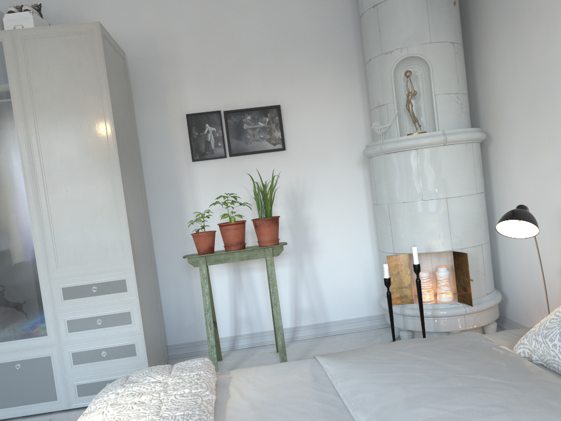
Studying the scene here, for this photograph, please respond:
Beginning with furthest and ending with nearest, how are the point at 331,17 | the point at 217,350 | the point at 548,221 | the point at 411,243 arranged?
the point at 331,17, the point at 217,350, the point at 411,243, the point at 548,221

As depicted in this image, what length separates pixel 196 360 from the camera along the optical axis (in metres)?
1.57

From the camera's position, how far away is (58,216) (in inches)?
108

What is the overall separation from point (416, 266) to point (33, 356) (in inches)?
87.9

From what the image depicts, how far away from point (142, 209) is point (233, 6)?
160 cm

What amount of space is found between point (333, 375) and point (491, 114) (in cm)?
237

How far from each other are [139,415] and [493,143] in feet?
9.05

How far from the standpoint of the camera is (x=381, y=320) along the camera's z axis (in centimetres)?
367

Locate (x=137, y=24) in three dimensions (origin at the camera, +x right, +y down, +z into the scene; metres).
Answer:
(-1.01, -1.39, 3.45)

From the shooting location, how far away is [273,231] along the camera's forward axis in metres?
3.07

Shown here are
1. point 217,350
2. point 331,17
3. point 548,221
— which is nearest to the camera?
point 548,221

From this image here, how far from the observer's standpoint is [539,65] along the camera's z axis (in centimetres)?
257

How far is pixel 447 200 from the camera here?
289cm

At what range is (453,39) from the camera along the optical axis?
2951 mm

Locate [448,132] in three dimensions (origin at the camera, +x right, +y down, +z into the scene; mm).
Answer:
(991, -511, 2856)

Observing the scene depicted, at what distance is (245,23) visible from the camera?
3.51 metres

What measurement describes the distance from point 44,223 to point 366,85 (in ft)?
7.82

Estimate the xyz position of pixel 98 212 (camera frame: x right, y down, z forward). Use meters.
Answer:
(-1.04, -0.04, 2.77)

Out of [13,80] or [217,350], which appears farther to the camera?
[217,350]

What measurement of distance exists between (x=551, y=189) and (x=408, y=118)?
920 millimetres

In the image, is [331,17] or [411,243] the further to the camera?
[331,17]

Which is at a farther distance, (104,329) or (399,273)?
(399,273)

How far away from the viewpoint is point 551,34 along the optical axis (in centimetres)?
245
